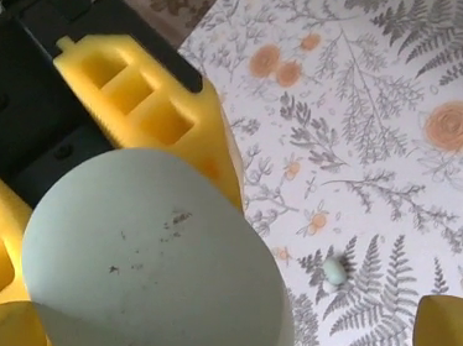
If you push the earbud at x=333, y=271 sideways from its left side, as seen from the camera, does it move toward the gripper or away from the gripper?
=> away from the gripper
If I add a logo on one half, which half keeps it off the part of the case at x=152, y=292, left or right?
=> right
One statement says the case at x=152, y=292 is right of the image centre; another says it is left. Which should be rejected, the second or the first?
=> the first
